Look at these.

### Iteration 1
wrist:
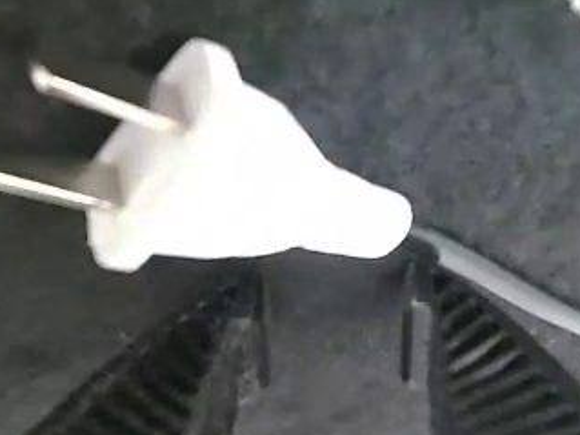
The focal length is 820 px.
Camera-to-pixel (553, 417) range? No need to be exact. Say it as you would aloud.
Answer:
Ninety-six millimetres.
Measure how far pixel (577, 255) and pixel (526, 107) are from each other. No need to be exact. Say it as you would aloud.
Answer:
Forty-four millimetres.
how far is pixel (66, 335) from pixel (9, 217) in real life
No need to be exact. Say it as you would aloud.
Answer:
Twenty-seven millimetres.
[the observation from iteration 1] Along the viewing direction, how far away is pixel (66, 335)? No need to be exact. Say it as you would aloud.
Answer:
One hundred seventeen millimetres.

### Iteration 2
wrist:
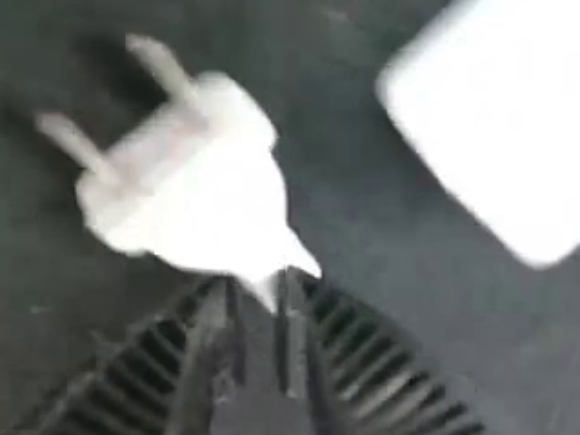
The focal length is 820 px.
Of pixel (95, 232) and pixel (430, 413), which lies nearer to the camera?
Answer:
Pixel (430, 413).
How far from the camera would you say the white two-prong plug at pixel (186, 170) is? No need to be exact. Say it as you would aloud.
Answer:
One hundred five millimetres.
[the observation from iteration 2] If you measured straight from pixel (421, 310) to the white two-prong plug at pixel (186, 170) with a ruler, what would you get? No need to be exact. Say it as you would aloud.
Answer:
Sixty-five millimetres.
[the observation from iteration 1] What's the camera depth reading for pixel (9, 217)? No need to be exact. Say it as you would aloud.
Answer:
Ninety-six millimetres.
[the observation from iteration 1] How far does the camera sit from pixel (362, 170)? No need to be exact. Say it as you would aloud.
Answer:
One hundred eight millimetres.
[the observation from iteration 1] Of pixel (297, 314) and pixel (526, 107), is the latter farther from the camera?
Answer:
No.
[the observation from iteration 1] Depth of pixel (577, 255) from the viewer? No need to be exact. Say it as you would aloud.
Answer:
One hundred forty-two millimetres.
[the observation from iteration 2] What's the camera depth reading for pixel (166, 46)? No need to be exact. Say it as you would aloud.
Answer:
One hundred four millimetres.
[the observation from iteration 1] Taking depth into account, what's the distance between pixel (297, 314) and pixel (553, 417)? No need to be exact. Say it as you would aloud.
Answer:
Forty-five millimetres.
